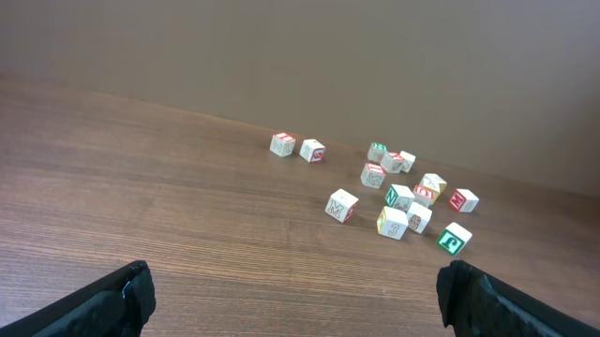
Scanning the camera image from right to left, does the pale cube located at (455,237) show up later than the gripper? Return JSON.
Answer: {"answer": "no"}
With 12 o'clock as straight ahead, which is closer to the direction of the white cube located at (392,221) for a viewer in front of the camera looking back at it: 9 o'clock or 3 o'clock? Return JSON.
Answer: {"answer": "9 o'clock"}
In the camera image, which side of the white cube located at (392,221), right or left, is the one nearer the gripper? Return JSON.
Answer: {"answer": "left"}
